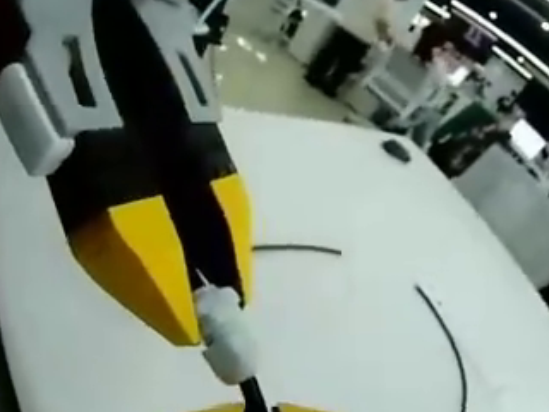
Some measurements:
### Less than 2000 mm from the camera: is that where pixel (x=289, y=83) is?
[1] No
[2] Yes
[1] No

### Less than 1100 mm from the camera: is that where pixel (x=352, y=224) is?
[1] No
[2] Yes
[2] Yes

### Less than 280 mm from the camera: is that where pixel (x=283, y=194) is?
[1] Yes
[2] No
[2] No

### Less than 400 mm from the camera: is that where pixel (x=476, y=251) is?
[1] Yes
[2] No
[2] No

